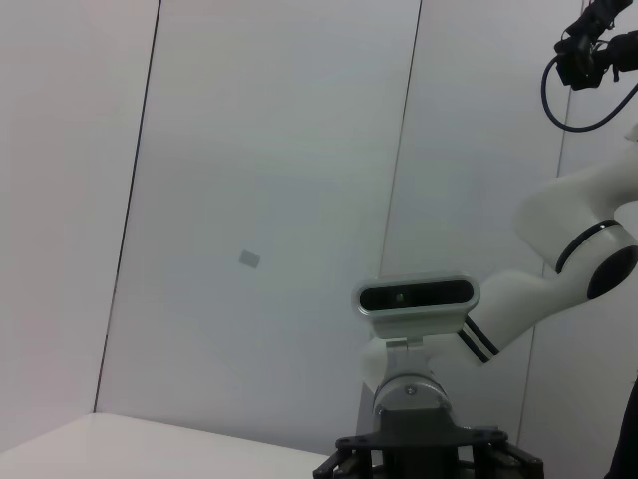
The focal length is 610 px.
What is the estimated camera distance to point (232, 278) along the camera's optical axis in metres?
0.900

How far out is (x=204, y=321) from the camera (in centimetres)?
90.0

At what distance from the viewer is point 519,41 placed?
3.120 ft

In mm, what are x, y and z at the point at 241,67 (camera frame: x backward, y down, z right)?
(-885, -254, -103)

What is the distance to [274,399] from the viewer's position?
0.906m

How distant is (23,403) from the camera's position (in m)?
0.744

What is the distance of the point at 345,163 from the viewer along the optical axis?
35.26 inches

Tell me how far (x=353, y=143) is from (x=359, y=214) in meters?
0.105

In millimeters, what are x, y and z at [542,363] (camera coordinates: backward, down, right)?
(-929, 185, 350)

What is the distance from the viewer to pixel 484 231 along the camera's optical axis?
37.24 inches

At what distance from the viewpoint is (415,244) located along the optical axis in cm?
92.8

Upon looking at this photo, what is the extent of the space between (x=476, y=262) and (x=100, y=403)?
1.965 feet

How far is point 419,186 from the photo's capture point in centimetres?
93.3

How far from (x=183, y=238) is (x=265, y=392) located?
25.9 centimetres

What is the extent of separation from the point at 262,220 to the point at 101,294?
0.825ft

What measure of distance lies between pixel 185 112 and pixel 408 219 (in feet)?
1.204

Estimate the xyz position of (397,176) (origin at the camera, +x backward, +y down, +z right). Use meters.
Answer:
(-0.918, -0.100, 0.128)

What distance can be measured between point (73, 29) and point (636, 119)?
2.804 ft
